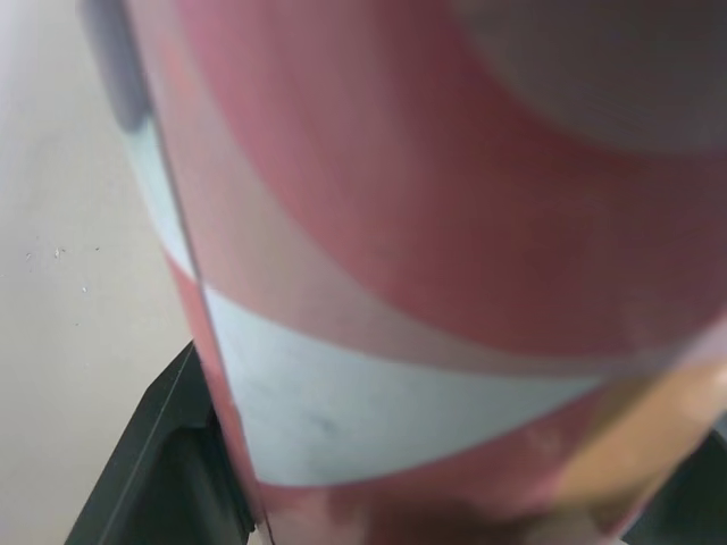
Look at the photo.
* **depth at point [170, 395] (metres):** 0.07
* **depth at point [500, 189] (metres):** 0.05
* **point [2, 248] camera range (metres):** 0.13
